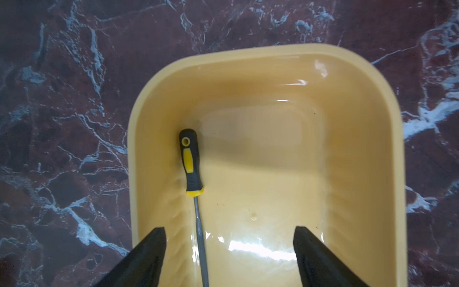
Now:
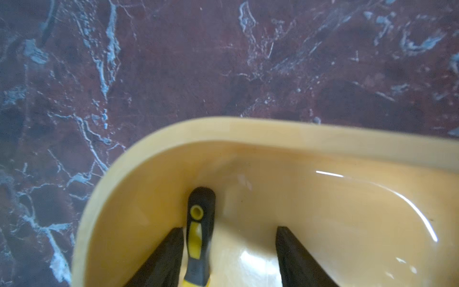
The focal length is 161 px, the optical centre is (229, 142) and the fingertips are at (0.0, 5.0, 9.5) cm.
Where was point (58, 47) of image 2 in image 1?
[53, 68]
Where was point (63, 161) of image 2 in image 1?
[73, 150]
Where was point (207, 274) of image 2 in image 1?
[201, 185]
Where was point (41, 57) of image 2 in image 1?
[39, 78]
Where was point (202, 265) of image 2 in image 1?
[196, 176]
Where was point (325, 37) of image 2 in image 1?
[232, 25]
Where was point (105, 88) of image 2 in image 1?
[98, 87]
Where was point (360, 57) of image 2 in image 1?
[253, 32]
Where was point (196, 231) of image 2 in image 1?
[187, 154]
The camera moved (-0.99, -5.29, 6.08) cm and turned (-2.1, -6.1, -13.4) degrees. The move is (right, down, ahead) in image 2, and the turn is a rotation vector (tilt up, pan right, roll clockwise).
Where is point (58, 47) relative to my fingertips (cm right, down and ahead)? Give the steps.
Match in image 1: (53, 68)
Lens distortion: small
With the camera's turn undone = (53, 68) rotated by (2.1, 6.1, 13.4) degrees = (104, 34)
Parallax in x = 104 − 58 = 46 px
Pixels from centre = 104 − 229 = -125 px
Depth = (focal length × move right − pixels from centre × move ahead) / parallax = (161 × (-0.99) − (-125) × 6.08) / 46 = (-159.39 − (-760)) / 46 = 600.61 / 46 = 13.1 cm
Right of the camera ≈ -13.9 cm
Down from the camera ≈ -7.3 cm
Offset = (right, down, depth) − fingertips = (-13.9, -7.3, 13.1) − (0.0, 5.0, 9.5) = (-13.9, -12.3, 3.6) cm
If I closed now, would that point be between the fingertips? no
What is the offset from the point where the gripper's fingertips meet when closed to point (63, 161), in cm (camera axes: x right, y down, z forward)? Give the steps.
Match in image 1: (73, 150)
Lens distortion: small
With the camera's turn undone = (73, 150) rotated by (2.1, 6.1, 13.4) degrees = (106, 112)
Parallax in y = 112 − 161 = -49 px
Pixels from centre = 112 − 142 = -30 px
Depth = (focal length × move down − pixels from centre × move ahead) / parallax = (161 × (-5.29) − (-30) × 6.08) / (-49) = (-851.69 − (-182.4)) / (-49) = -669.29 / (-49) = 13.7 cm
Right of the camera ≈ -14.1 cm
Down from the camera ≈ 1.4 cm
Offset = (right, down, depth) − fingertips = (-14.1, 1.4, 13.7) − (0.0, 5.0, 9.5) = (-14.1, -3.6, 4.2) cm
If I closed now, would that point be between the fingertips? no
